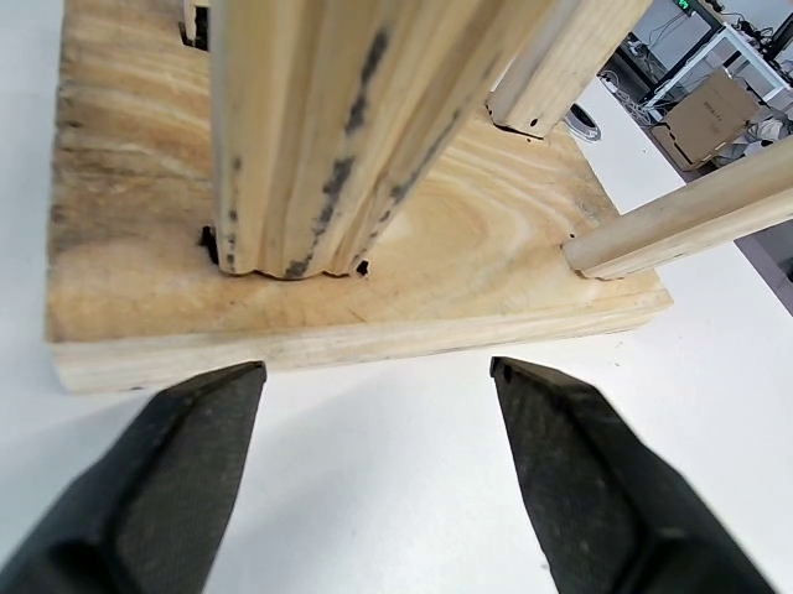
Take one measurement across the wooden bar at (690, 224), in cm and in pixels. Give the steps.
Actual size ≈ 2.8 cm
Edge pixels: (675, 190), (702, 249)
Size in the image = √((702 - 675)² + (249 - 190)²) = 65 px
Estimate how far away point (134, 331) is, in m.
0.09
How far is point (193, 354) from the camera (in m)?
0.10
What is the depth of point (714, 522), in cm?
5.4
